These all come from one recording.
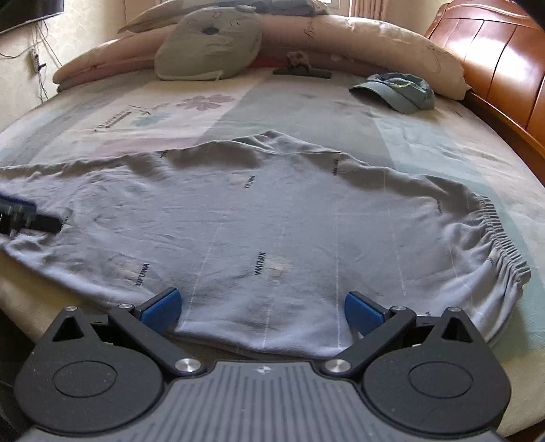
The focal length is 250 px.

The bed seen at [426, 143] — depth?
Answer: Depth: 33.3 centimeters.
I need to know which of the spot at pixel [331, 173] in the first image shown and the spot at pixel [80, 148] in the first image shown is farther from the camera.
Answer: The spot at pixel [80, 148] in the first image shown, by depth.
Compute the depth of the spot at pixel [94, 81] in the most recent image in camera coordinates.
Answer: Roughly 81.7 centimeters.
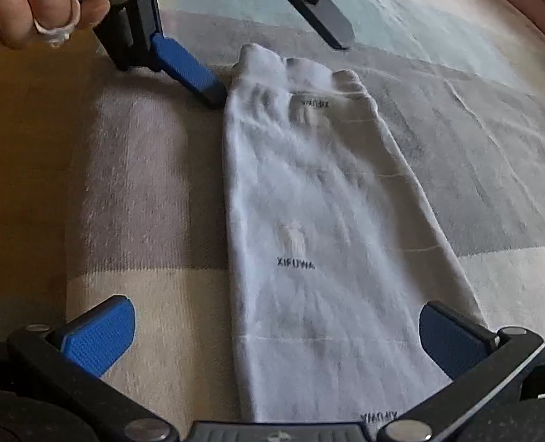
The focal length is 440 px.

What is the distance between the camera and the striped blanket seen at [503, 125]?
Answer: The camera is 39.3 centimeters from the striped blanket seen at [503, 125].
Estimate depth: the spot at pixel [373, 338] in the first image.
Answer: Roughly 6.9 centimeters from the viewpoint.
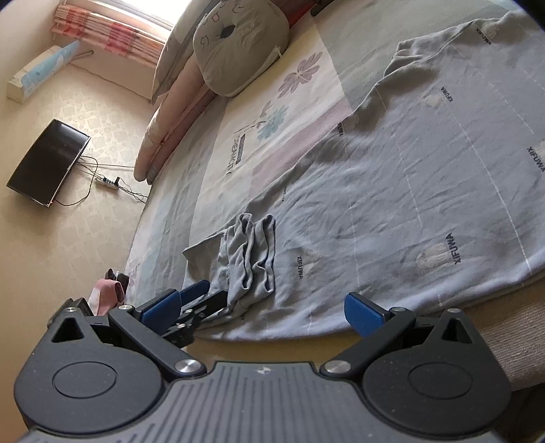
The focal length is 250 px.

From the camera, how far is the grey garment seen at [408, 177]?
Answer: Maybe 15.2 centimeters.
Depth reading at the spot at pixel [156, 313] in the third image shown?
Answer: Maybe 10.6 centimeters.
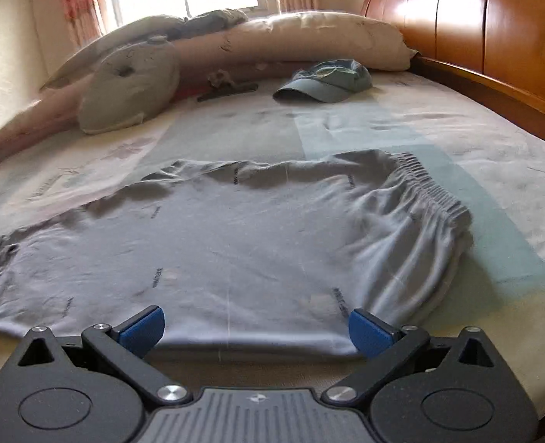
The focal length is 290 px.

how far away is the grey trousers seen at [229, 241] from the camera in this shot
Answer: The depth is 21.7 centimeters.
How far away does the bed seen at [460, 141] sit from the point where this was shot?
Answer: Close to 32.9 centimeters.
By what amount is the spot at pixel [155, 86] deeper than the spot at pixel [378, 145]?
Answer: Close to 30.3 centimeters.
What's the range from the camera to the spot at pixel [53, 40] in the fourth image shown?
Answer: I'd say 170.7 centimeters.
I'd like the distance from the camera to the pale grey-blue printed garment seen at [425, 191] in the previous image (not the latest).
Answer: That's 13.8 centimeters.
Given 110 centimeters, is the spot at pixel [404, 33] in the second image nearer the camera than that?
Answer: yep
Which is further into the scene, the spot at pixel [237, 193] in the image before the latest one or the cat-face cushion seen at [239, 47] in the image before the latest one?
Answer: The cat-face cushion seen at [239, 47] in the image before the latest one is farther.
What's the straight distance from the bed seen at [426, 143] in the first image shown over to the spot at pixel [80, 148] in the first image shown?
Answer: The distance is about 56.0 centimeters.
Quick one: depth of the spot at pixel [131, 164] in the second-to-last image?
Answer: Its depth is about 193.6 centimeters.
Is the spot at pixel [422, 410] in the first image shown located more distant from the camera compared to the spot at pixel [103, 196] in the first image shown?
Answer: nope
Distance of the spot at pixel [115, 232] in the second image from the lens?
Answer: I'd say 19.0 centimeters.
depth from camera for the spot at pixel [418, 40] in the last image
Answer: The camera is 79.9 centimeters from the spot at pixel [418, 40] in the last image.
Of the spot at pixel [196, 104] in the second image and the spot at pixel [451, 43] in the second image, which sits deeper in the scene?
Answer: Looks like the spot at pixel [451, 43] in the second image.
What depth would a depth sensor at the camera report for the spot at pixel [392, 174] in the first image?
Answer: Looks like 23.1 centimeters.
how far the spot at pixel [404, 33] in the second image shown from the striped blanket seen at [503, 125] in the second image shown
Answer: About 15.4 centimeters.
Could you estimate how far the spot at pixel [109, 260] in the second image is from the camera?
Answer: The depth is 18.1 centimeters.
